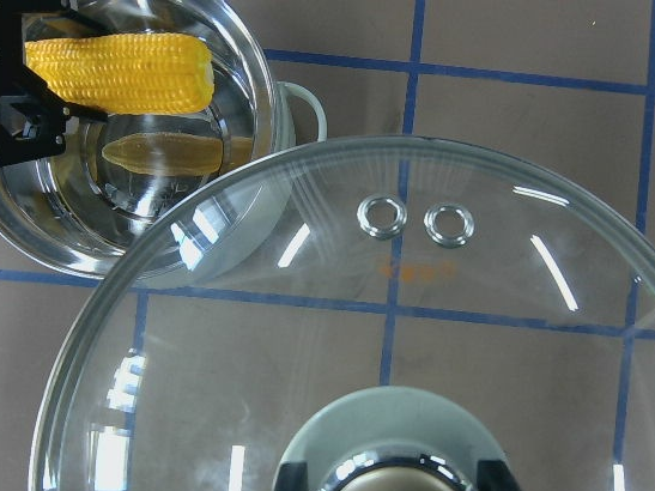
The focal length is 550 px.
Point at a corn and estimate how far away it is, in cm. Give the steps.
Location: (116, 72)
Edges: (119, 34), (119, 113)
Span in the image = 113 - 34 = 79 px
Physical span ≈ 5.5 cm
Distance from the camera = focal length * physical span / span in the image = 550 * 5.5 / 79 = 38.3 cm
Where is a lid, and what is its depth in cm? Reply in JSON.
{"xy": [404, 302], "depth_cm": 53.0}
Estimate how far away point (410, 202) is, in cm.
23.7
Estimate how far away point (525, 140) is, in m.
0.539
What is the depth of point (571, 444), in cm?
52.8
